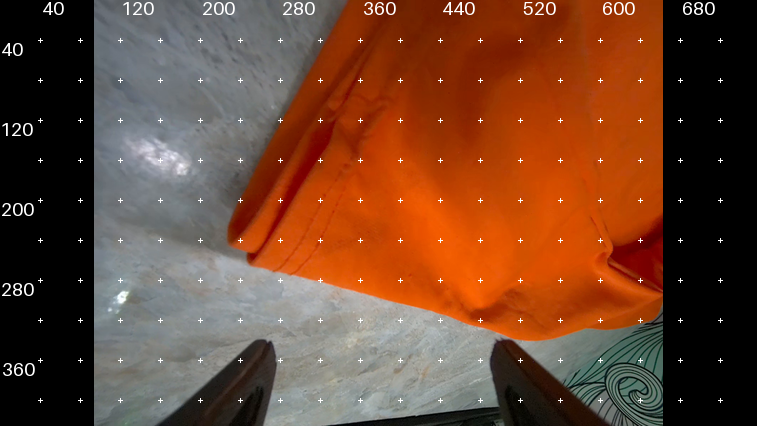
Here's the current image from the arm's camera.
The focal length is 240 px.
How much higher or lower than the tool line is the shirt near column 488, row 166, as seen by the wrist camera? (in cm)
5.5 cm up
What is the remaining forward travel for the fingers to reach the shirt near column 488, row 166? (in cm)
5.3 cm
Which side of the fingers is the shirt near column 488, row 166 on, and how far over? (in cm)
5.2 cm to the right
